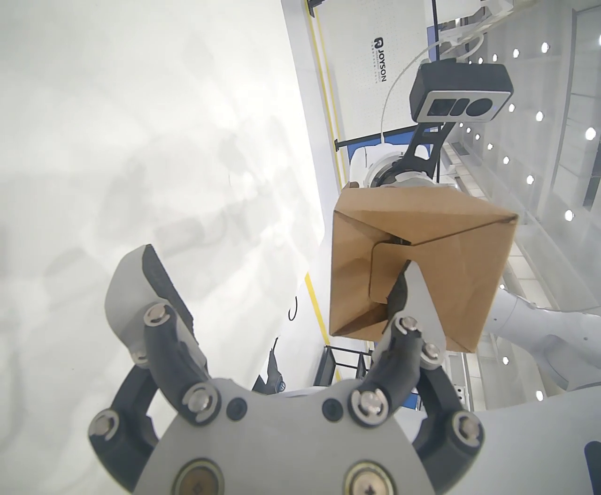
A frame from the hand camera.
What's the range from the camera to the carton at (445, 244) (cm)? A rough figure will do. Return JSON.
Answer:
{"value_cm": 11}
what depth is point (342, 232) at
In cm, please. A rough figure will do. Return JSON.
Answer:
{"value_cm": 13}
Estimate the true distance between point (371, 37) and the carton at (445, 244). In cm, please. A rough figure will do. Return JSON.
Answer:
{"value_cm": 302}
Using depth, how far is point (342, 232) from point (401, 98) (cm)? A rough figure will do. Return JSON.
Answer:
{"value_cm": 291}
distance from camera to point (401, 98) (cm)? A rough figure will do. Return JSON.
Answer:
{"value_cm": 227}
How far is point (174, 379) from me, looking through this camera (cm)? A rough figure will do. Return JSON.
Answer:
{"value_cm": 6}
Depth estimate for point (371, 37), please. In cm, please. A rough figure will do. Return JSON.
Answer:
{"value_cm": 210}
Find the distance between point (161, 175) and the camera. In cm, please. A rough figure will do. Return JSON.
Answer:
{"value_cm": 22}
